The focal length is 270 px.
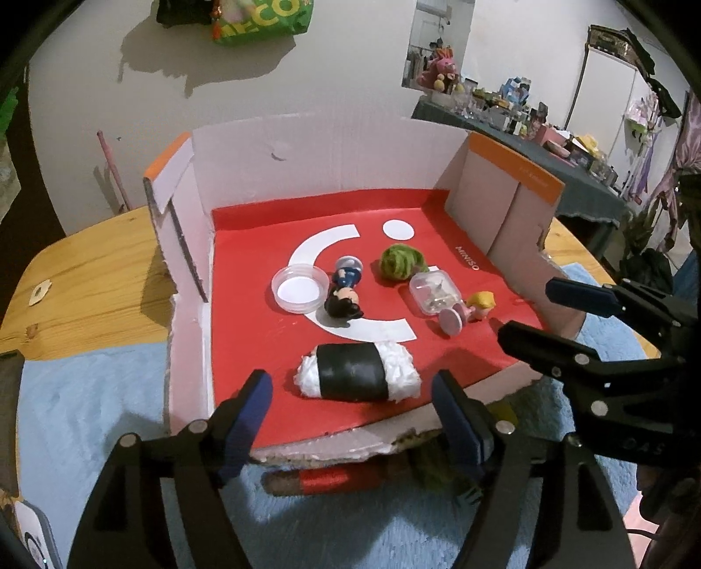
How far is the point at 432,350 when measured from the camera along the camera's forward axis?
0.173 metres

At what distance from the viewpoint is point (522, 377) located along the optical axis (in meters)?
0.125

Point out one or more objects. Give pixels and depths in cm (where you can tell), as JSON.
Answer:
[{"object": "black-and-white sushi roll toy", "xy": [357, 372], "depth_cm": 13.4}, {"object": "cardboard box", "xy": [246, 280], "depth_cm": 19.8}, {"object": "blue towel", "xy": [88, 416]}, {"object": "round clear dish", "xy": [300, 289]}, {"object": "small clear tub", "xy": [434, 291]}, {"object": "green fuzzy ball", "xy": [401, 263], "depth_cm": 19.5}]

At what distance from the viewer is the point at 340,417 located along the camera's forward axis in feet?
0.443

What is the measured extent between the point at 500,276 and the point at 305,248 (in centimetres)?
18.6

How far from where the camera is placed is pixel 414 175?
25.3 centimetres

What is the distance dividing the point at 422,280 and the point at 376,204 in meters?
0.116

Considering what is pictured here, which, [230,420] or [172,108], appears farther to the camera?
[172,108]

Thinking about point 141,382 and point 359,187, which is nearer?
point 141,382

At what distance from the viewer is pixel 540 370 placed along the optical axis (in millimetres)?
96

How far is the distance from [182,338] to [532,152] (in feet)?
3.327

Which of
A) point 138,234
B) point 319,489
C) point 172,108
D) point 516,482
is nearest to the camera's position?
point 516,482

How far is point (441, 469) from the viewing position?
0.115 metres

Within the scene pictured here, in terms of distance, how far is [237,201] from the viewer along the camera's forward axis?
215 mm

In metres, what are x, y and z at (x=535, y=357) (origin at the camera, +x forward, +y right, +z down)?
(0.099, 0.083, 0.024)

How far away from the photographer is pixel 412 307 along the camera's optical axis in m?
0.197

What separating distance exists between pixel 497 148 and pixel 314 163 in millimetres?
178

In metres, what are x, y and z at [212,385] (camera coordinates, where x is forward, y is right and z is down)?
(0.140, -0.084, 0.048)
